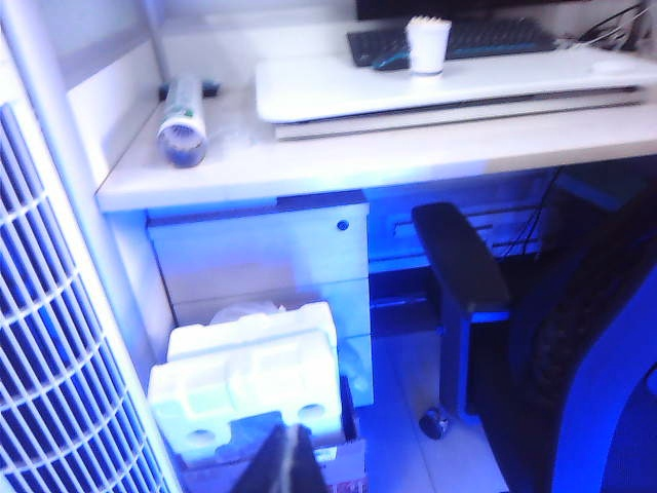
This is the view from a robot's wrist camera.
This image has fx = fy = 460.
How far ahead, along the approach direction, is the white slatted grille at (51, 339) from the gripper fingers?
207 mm
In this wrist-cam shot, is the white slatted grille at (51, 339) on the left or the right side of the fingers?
left
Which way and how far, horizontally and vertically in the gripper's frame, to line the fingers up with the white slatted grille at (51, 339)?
left 207 mm and down 151 mm
